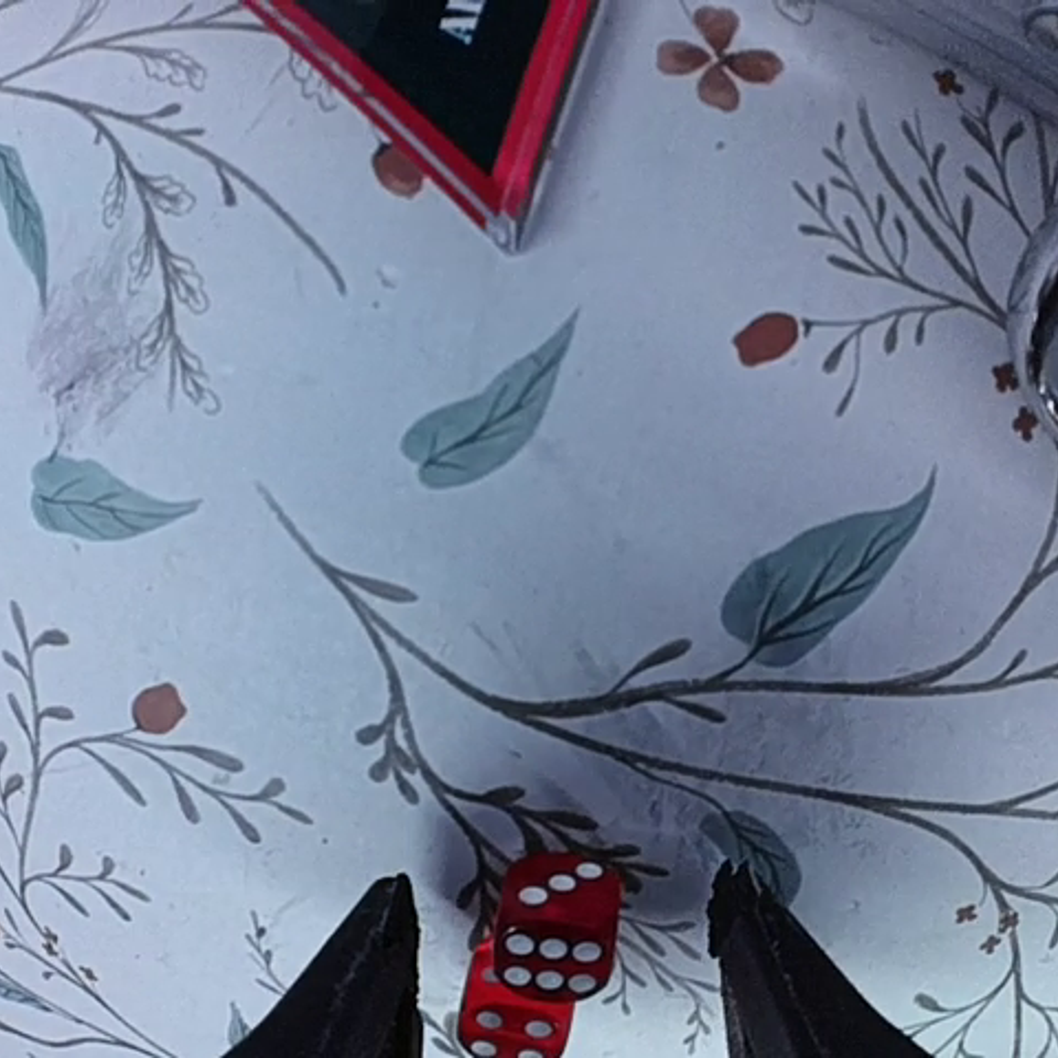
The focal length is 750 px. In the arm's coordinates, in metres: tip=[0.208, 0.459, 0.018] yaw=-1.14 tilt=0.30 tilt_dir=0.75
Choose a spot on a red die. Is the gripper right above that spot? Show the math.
Red die: at (558, 915)
Where the gripper would land: (564, 910)
Error right in the picture ~ -0.001 m
Error up in the picture ~ 0.004 m
Picture right, in the arm's axes = (cos(yaw), sin(yaw)) = (cos(-1.14), sin(-1.14)) = (0.418, -0.909)
Picture up, in the arm's axes = (-sin(yaw), cos(yaw)) = (0.909, 0.418)
Move = error right * picture right + error up * picture up = -0.001 * (0.418, -0.909) + 0.004 * (0.909, 0.418) = (0.003, 0.003) m
Goal = tip + move = (0.208, 0.459) + (0.003, 0.003) = (0.211, 0.462) m
Length of the move = sqrt(0.003**2 + 0.003**2) = 0.004 m
Lined up (within 0.02 m)? 0.004 < 0.02, so yes
